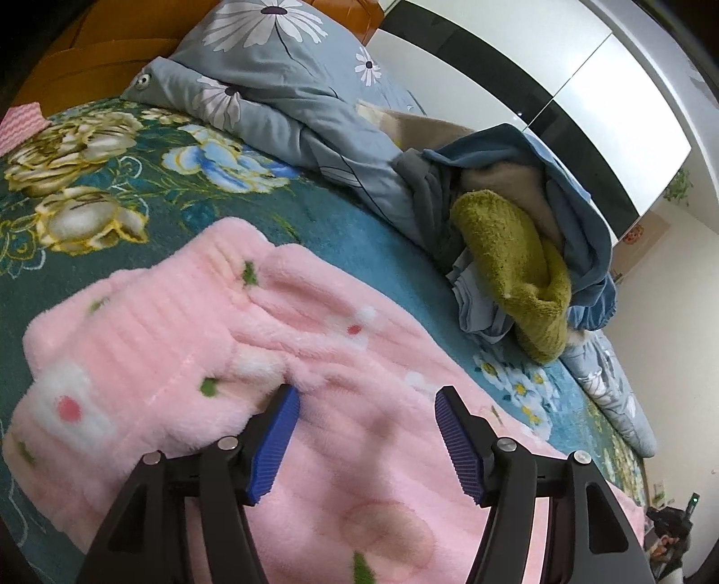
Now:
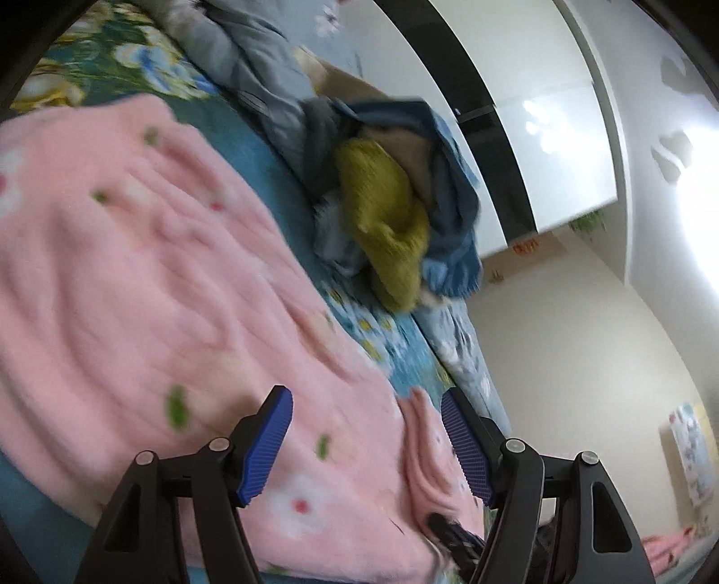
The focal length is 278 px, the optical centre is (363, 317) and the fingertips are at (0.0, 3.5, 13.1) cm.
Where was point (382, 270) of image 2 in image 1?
[532, 331]
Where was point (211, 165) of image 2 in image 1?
[334, 286]
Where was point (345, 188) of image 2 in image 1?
[473, 249]
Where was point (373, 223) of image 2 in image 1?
[515, 286]
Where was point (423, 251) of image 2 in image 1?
[570, 301]
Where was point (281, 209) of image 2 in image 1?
[415, 289]
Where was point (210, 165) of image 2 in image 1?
[334, 288]
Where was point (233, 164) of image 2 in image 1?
[348, 254]
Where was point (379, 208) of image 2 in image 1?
[515, 265]
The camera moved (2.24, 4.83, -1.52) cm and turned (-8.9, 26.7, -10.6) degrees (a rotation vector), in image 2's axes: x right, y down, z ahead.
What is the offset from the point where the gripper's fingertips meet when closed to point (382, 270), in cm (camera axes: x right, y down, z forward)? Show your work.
Match in image 1: (532, 331)
Lens distortion: too large to triangulate
Depth by eye ≈ 32.3 cm
Right of the camera = (x − centre x) × depth / focal length = (382 − 363) × 32.3 / 278 = 2.2 cm
Down from the camera = (y − centre y) × depth / focal length = (270 − 317) × 32.3 / 278 = -5.5 cm
From the fingertips = (right, down, depth) − fingertips = (2.2, -5.5, 32.3) − (0.0, 3.5, 13.1) = (2.2, -9.0, 19.2) cm
Between the fingers? no
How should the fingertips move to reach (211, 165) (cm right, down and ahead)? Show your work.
Match in image 1: (334, 286)
Lens distortion: too large to triangulate
Depth by eye ≈ 13.0 cm
Right of the camera ≈ -9.2 cm
Down from the camera ≈ -9.2 cm
From the fingertips = (right, down, depth) − fingertips = (-9.2, -9.2, 13.0) − (0.0, 3.5, 13.1) = (-9.2, -12.7, -0.1) cm
Between the fingers? no
